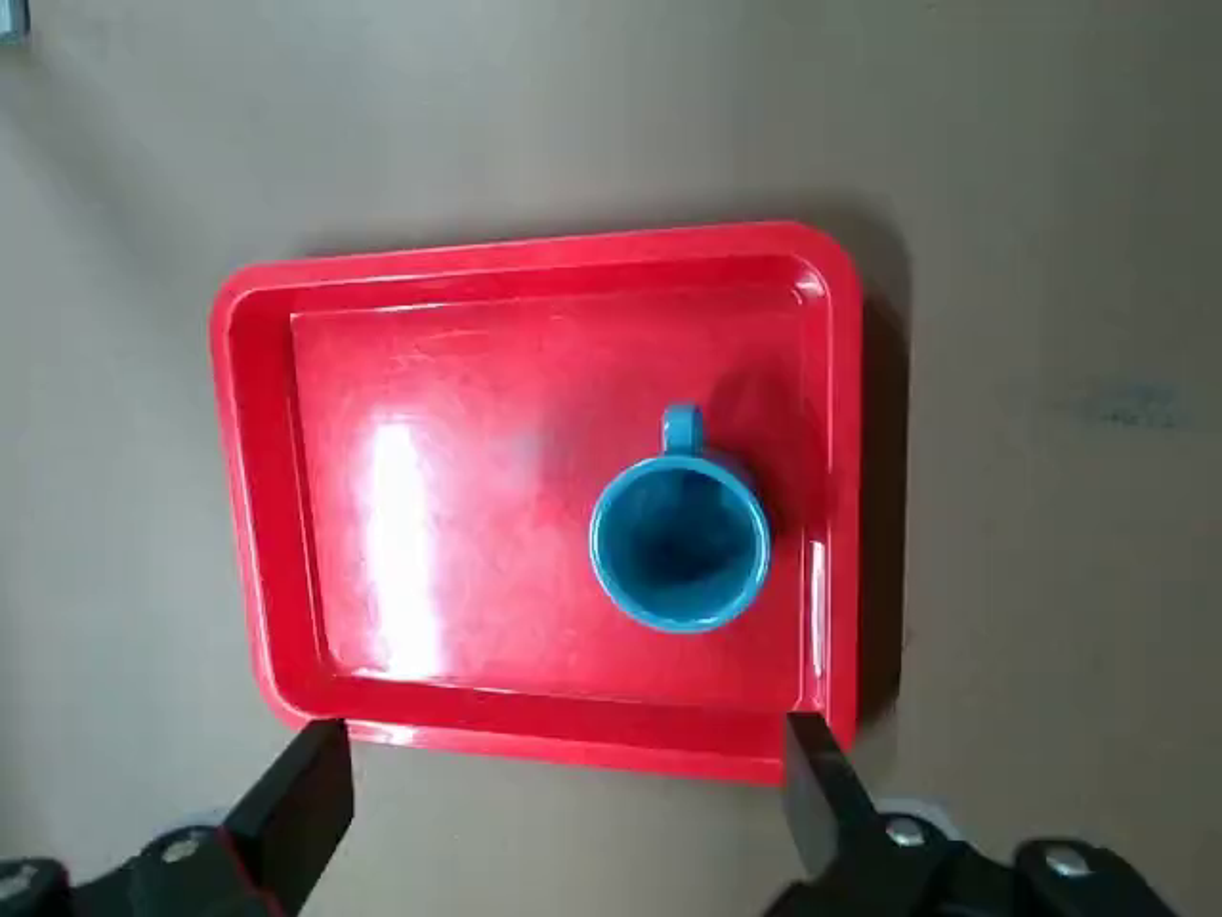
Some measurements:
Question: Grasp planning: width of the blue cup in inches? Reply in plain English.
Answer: Close to 3.0 in.

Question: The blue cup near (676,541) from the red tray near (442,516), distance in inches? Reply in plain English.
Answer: Estimated: 5.2 in.

